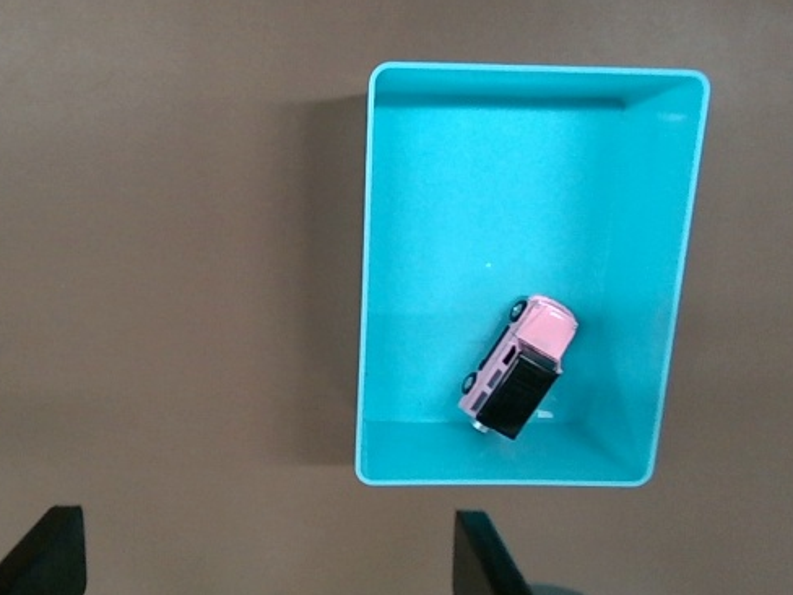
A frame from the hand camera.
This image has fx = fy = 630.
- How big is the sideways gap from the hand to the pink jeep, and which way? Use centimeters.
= 18.3 right
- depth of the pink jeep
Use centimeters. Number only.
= 53.0
